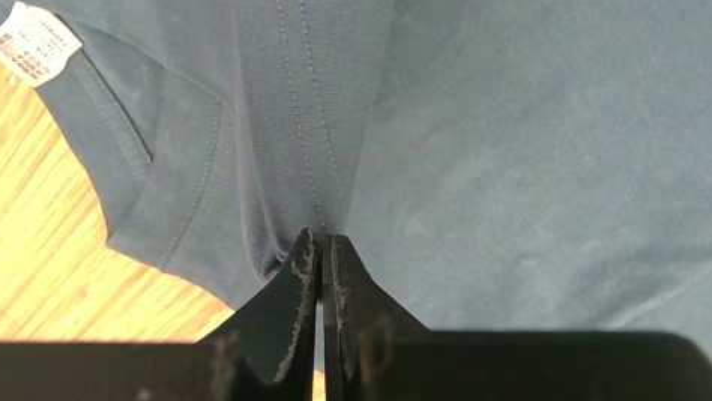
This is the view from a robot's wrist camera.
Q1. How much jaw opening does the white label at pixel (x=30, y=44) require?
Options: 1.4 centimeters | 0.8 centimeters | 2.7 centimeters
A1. 2.7 centimeters

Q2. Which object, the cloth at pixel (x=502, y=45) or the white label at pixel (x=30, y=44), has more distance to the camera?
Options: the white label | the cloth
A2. the white label

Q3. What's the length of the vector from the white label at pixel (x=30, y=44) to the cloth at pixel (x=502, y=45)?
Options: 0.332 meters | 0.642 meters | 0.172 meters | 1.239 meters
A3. 0.172 meters

